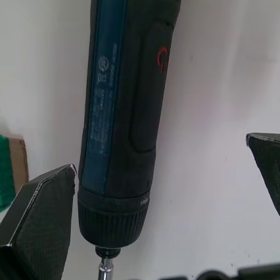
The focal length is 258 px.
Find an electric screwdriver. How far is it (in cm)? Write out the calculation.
Pixel: (122, 120)
Endpoints: (84, 121), (158, 126)
Size in the image = √((158 - 84)² + (126 - 121)²) = 74 px
True size ≈ 3.4 cm
Distance from the camera = focal length · true size / size in the image = 258 · 3.4 / 74 = 11.9 cm
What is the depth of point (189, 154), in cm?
14.3
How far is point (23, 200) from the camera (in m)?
0.07
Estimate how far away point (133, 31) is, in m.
0.10
